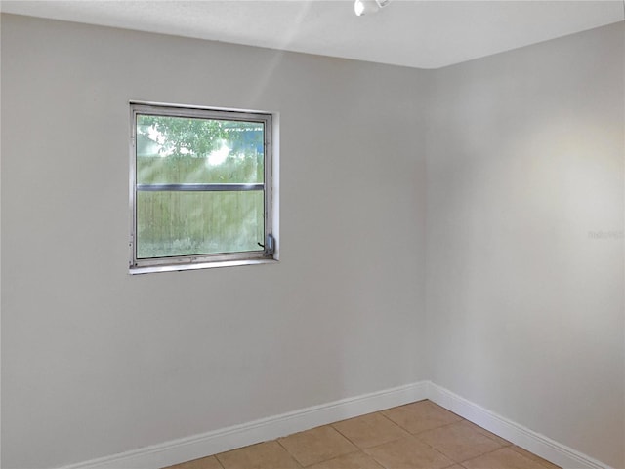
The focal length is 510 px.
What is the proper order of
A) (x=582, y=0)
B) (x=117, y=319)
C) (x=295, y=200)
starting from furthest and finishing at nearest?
(x=295, y=200)
(x=117, y=319)
(x=582, y=0)

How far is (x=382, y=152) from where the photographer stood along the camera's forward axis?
3.64 metres

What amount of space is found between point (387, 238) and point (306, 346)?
3.19 ft

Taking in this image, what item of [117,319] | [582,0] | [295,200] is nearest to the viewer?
[582,0]

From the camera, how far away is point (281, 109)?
323 cm

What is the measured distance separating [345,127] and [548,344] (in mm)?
1868

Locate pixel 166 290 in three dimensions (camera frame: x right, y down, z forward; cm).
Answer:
(-84, 32, 294)

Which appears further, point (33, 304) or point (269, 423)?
point (269, 423)

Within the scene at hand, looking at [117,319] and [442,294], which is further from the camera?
[442,294]

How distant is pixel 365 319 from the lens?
364 cm

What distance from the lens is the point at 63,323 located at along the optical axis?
2672 mm

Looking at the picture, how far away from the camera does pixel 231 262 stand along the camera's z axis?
10.6ft

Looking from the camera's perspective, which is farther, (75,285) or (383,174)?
(383,174)

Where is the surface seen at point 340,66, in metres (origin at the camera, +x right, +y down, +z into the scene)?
(0.19, -1.12, 3.43)

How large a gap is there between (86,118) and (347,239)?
1.78 meters

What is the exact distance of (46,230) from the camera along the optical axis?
2613mm

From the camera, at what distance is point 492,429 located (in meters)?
3.38

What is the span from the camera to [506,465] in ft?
9.81

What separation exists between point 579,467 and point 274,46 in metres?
3.00

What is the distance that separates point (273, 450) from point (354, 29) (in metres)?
2.51

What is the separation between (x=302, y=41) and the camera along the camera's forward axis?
9.75 ft

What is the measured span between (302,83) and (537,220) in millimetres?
1690

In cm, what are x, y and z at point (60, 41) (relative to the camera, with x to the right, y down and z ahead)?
(-128, -98, 260)
